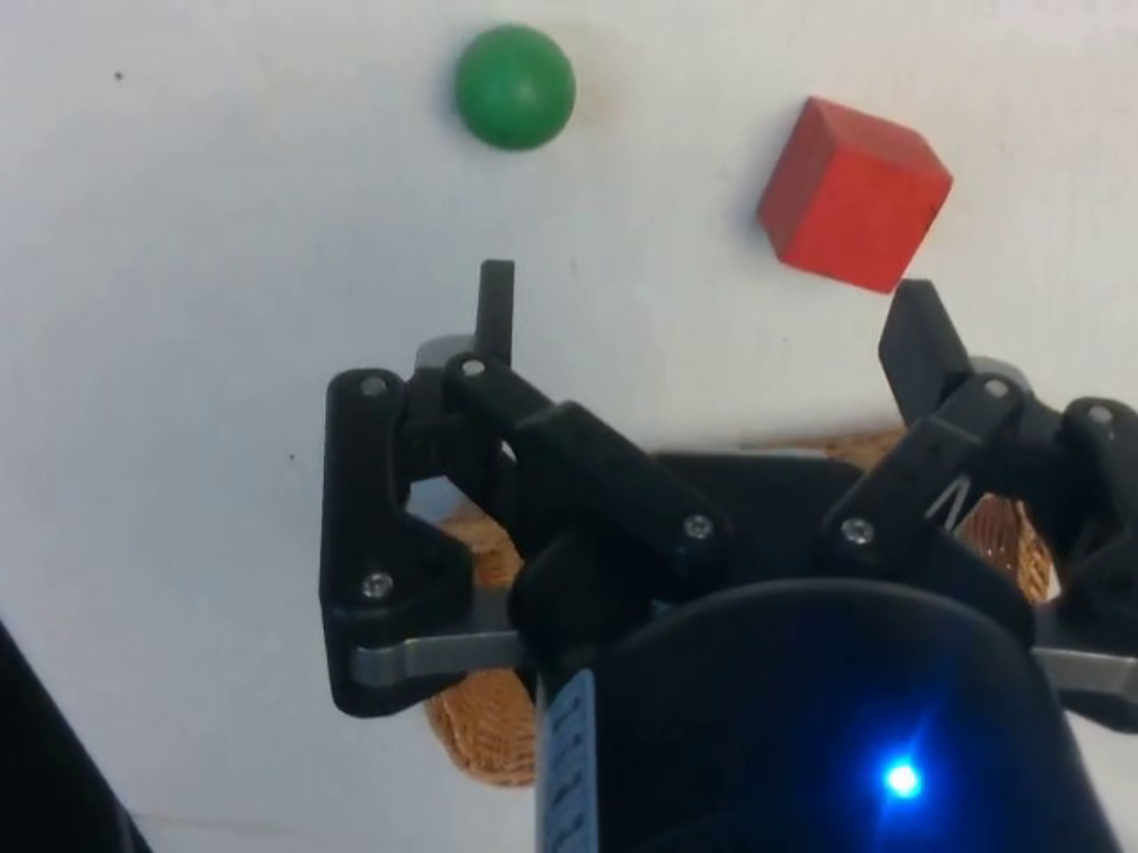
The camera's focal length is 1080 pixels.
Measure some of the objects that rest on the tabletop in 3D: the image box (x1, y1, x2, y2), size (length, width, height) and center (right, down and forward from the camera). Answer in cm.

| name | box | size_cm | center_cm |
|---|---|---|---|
| red cube | [757, 98, 953, 293] | [5.1, 5.0, 5.1] | [10.7, -9.2, 42.2] |

